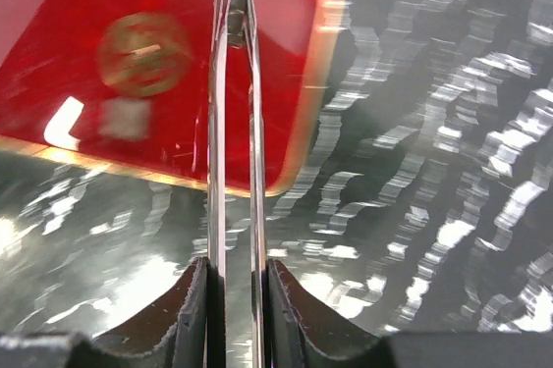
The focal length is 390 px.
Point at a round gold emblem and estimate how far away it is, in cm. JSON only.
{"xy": [143, 54], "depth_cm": 26.9}
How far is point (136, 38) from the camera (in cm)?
26.7
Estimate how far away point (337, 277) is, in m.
0.317
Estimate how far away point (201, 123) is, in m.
0.281
